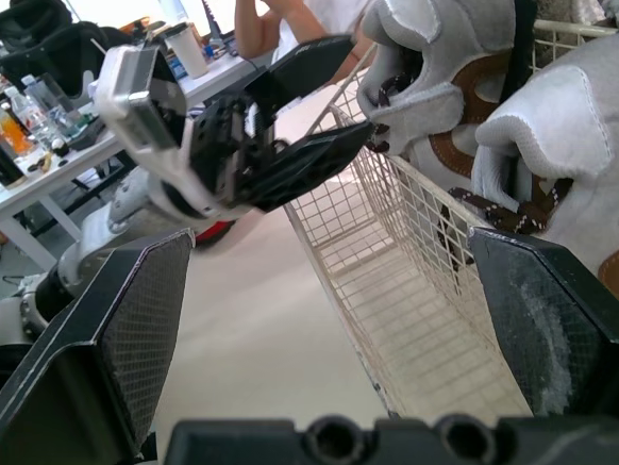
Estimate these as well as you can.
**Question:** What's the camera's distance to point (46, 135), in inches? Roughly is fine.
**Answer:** 52in, roughly.

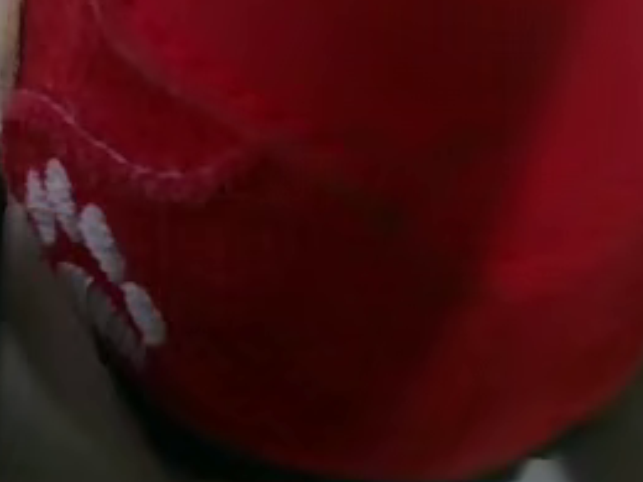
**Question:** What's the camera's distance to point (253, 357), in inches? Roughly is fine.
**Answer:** 3in, roughly.

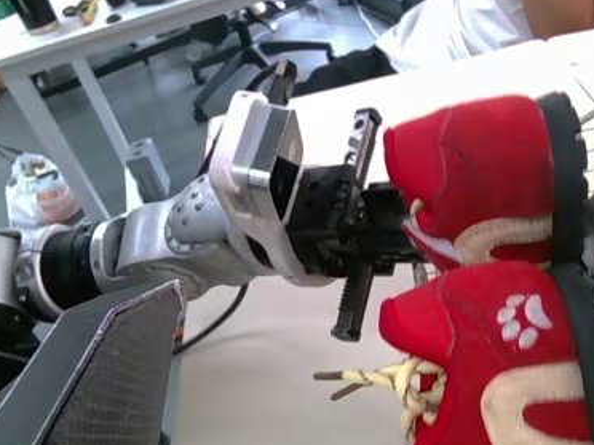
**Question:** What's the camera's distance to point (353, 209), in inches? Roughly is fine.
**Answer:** 12in, roughly.

